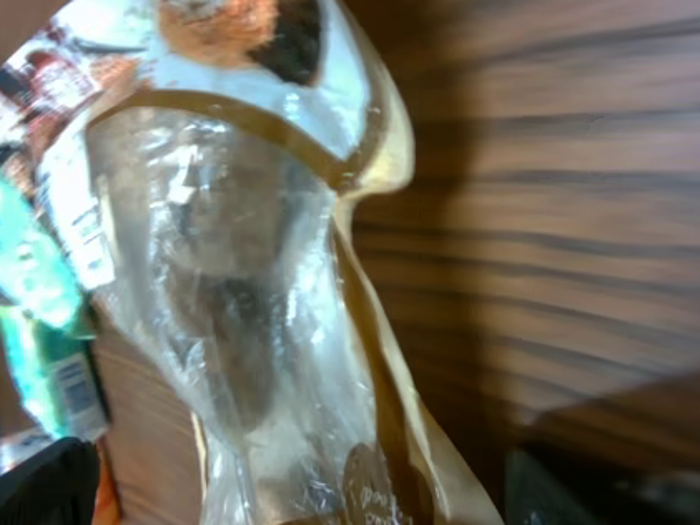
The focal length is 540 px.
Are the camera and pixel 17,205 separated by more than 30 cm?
No.
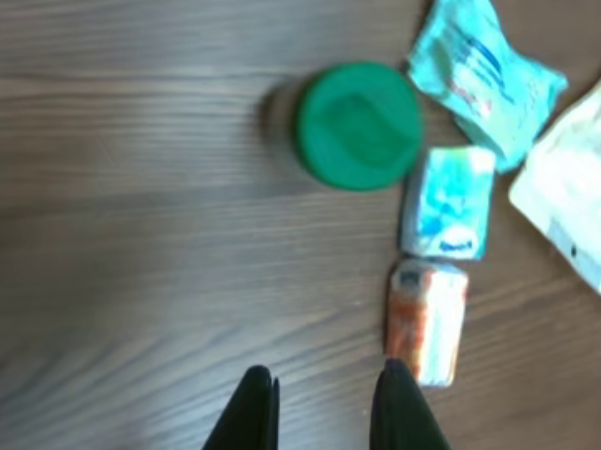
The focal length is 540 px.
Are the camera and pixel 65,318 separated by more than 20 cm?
Yes.
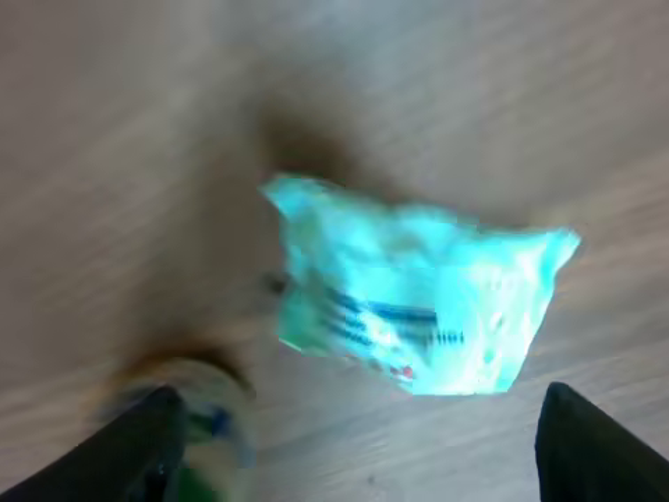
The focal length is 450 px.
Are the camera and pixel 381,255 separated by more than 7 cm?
Yes.
